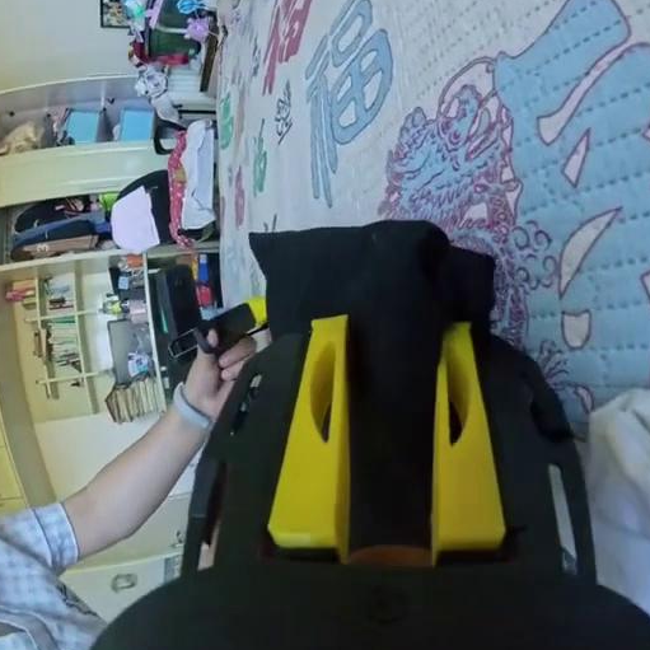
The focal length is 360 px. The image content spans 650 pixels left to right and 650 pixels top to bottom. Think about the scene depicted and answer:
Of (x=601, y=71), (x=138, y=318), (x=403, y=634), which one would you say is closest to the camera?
(x=403, y=634)

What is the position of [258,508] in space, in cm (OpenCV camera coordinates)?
(-1.4, 3.6, 6.6)

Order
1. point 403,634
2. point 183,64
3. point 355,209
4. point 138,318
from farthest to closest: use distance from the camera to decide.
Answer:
point 138,318 > point 183,64 > point 355,209 > point 403,634

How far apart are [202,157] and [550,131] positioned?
1442 mm

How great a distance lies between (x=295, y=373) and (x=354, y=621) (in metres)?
0.063

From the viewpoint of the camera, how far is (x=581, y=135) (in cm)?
7.5

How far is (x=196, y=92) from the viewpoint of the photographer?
152.5 centimetres

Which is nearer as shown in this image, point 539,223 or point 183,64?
point 539,223

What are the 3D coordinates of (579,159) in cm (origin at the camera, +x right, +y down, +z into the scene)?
(6.9, -4.8, 7.7)

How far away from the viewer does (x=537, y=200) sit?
92 millimetres

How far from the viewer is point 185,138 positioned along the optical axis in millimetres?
1364

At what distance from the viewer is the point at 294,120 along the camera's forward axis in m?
0.287

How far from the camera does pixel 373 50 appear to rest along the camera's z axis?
16.5 centimetres

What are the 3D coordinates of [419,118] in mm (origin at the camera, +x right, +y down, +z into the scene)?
(38, -90, 137)

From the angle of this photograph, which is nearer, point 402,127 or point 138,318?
point 402,127

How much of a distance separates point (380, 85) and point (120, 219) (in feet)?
6.038

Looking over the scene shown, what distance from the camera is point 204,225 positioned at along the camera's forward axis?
1435 millimetres

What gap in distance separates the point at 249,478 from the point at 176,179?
177.8cm

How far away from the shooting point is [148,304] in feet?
7.019

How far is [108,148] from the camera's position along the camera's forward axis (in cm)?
195.0

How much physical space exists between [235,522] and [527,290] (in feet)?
0.333

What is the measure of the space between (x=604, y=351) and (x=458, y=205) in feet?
0.245

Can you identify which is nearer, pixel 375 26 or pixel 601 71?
pixel 601 71
